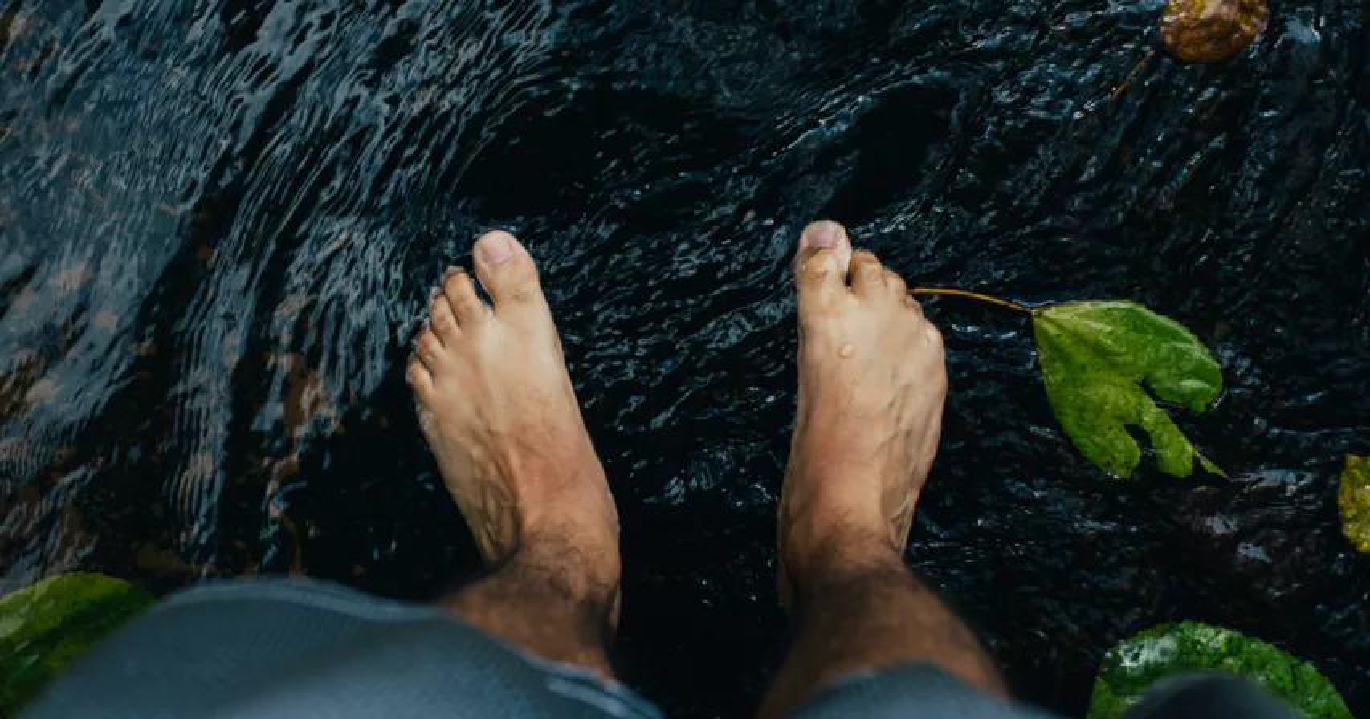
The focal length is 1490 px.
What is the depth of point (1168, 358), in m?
0.925
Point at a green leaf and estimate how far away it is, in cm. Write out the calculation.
Position in the image: (1117, 377)
Edges: (1039, 310), (1221, 471)
Apparent size = √((1221 - 1039)² + (471 - 310)²) = 243 px
Actual size ≈ 15.1 cm
Depth = focal length · actual size / apparent size = 1490 · 15.1 / 243 = 92.6 cm
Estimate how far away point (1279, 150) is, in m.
0.952
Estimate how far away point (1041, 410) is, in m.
0.953
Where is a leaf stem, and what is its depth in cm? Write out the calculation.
Position in the image: (974, 297)
Edges: (911, 289), (1039, 310)
Apparent size = √((1039 - 911)² + (310 - 289)²) = 130 px
Actual size ≈ 8.5 cm
Depth = focal length · actual size / apparent size = 1490 · 8.5 / 130 = 97.4 cm
